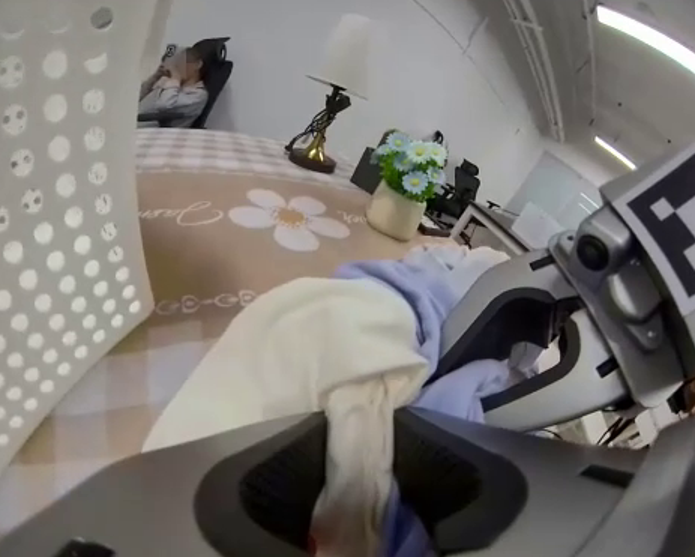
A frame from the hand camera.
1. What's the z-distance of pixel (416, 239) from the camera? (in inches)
17.0
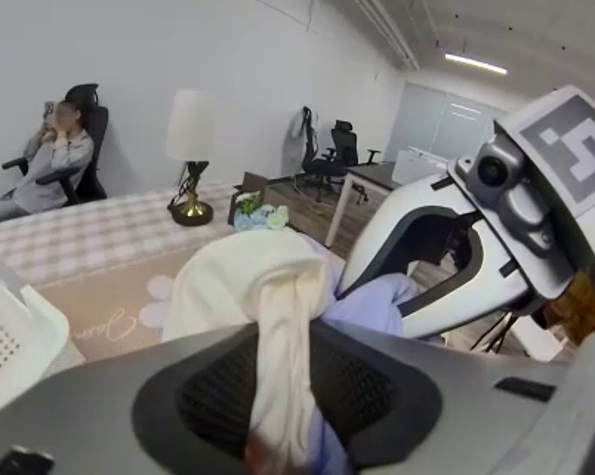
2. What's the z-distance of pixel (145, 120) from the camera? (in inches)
50.8
